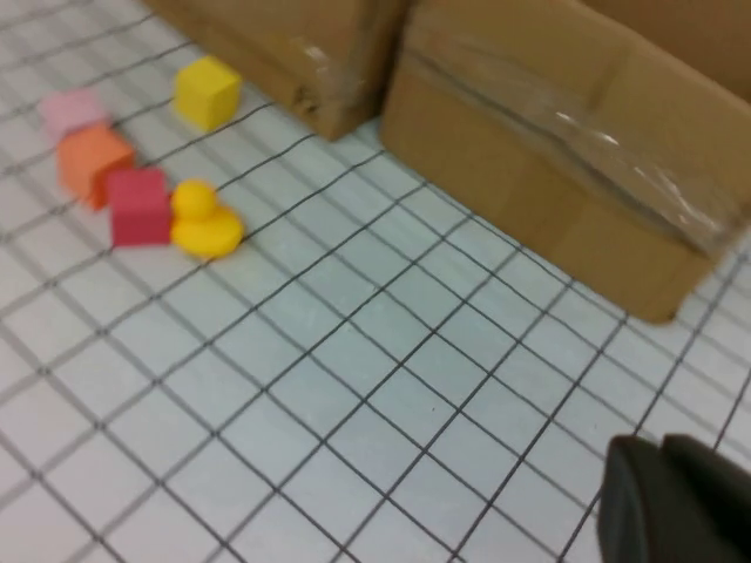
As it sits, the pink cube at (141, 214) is 3.3 centimeters tall.
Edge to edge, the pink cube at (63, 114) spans 3.8 centimeters.
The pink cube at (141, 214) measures 3.5 centimeters across.
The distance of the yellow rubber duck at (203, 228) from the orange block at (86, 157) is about 8.6 centimeters.
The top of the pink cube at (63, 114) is 3.6 centimeters above the floor.
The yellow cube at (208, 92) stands 3.2 centimeters high.
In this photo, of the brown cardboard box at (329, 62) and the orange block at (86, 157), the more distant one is the brown cardboard box.
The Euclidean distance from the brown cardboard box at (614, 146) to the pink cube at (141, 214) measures 29.9 centimeters.
